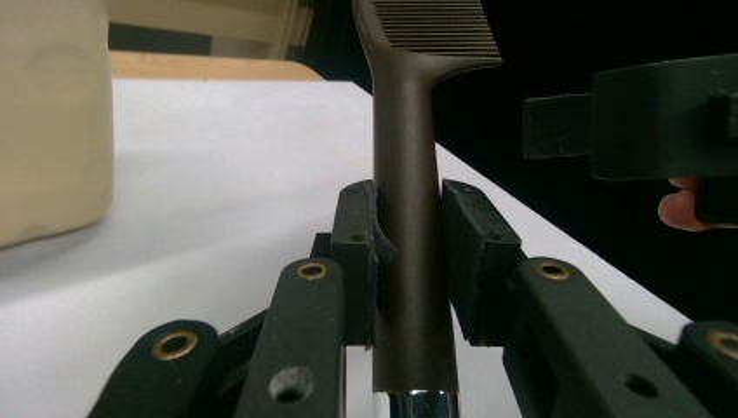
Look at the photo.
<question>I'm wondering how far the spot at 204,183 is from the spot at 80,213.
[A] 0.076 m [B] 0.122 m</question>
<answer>A</answer>
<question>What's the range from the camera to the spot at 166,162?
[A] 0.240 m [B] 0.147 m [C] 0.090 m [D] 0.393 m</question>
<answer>A</answer>
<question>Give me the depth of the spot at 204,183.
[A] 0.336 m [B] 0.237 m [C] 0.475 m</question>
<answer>B</answer>
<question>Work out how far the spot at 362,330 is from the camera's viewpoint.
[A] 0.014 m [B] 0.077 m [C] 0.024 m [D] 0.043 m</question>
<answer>B</answer>
